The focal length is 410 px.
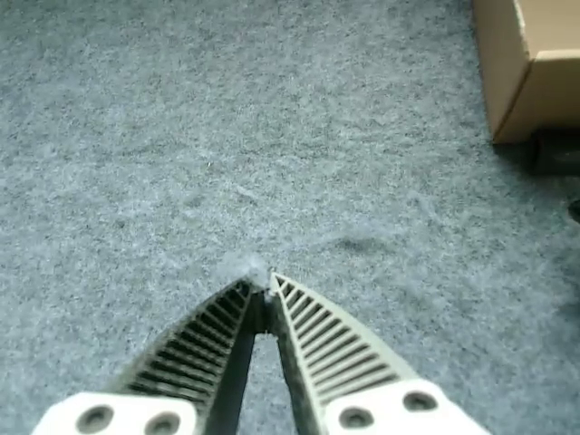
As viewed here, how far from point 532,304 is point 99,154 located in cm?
21.7

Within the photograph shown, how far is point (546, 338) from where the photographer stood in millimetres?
148

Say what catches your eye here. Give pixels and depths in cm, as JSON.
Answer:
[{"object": "box", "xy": [531, 69], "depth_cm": 14.0}]

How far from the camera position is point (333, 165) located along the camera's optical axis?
0.193m

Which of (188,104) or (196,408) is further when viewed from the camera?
(188,104)

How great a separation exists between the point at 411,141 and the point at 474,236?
0.171ft

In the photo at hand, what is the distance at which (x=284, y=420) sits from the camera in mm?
153

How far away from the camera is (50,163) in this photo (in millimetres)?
227

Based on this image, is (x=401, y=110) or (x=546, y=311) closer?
(x=546, y=311)

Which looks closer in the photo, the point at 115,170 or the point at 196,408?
the point at 196,408

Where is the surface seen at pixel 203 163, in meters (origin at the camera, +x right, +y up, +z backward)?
(-0.044, 0.028, -0.207)

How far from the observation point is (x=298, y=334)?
97 mm

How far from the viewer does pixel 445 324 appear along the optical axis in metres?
0.156

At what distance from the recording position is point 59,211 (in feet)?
0.695

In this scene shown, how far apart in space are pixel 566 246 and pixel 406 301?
0.065m

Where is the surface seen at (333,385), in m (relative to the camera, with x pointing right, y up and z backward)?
(0.009, -0.033, -0.081)

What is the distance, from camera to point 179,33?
251 mm

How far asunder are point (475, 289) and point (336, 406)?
0.108m
